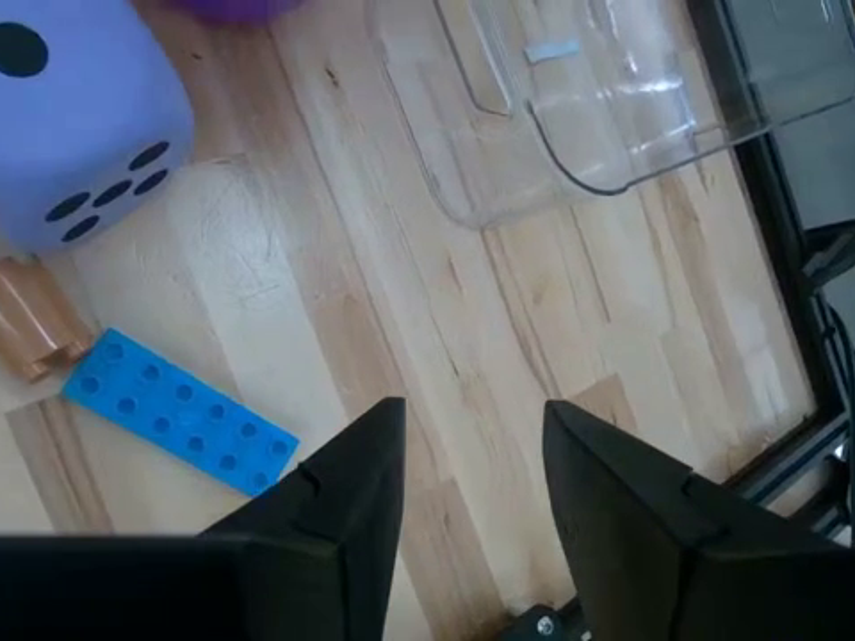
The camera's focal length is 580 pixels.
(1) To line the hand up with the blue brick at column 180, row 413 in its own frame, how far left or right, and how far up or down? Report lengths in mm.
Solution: 115 millimetres to the left / 69 millimetres down
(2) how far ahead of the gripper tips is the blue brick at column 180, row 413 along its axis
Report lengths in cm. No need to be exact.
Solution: 12 centimetres
